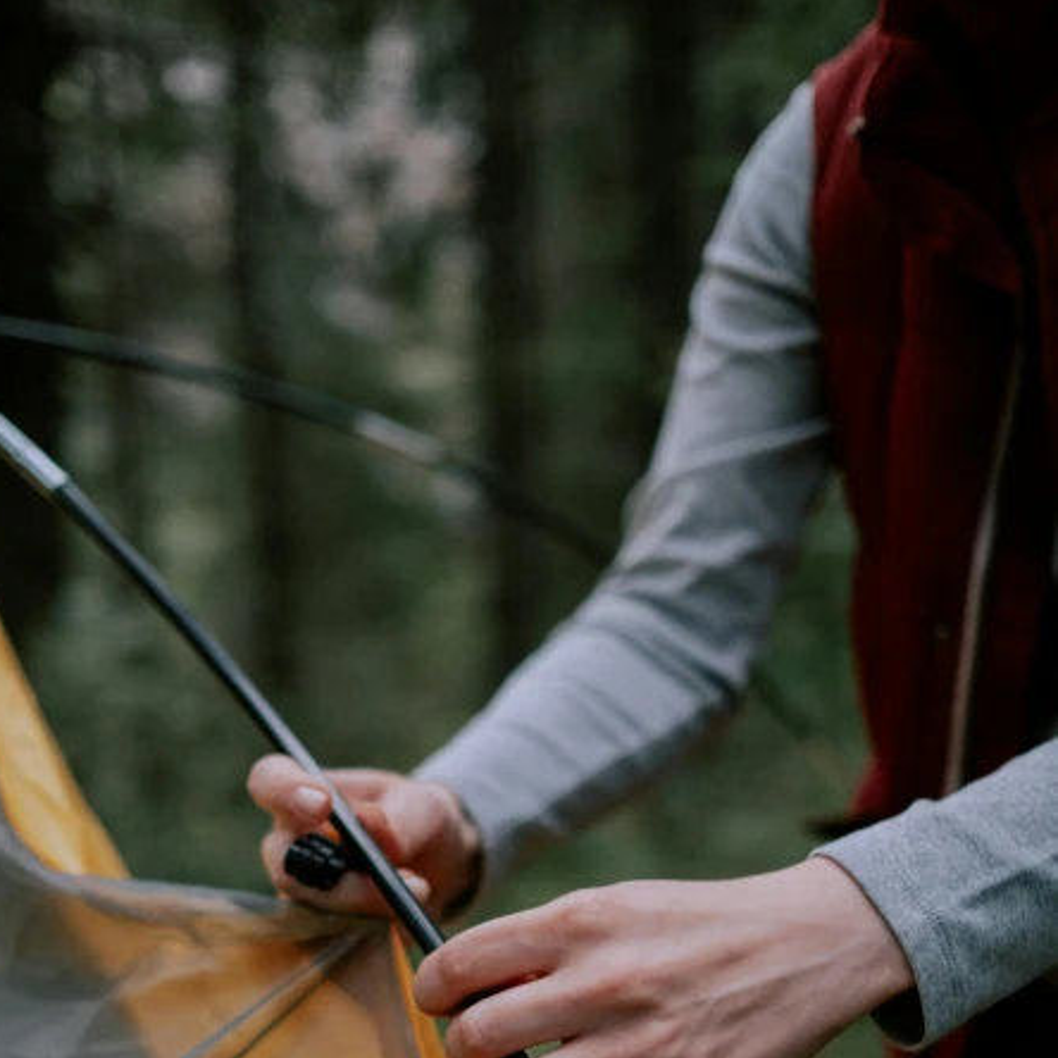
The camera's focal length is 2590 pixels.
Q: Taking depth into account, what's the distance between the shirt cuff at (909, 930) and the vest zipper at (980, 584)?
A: 26.9 cm
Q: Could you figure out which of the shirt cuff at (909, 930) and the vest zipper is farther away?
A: the vest zipper
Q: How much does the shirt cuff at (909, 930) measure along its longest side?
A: 8.4 cm
